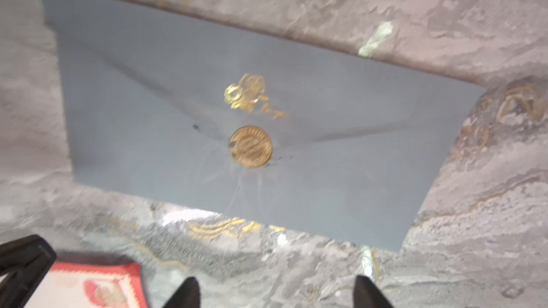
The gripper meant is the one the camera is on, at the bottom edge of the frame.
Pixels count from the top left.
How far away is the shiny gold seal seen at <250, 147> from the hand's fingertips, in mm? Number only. 77
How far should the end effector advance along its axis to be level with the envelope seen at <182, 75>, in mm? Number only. 77
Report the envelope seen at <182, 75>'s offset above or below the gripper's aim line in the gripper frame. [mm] 55 up
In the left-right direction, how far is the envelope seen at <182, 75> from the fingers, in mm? 50 left
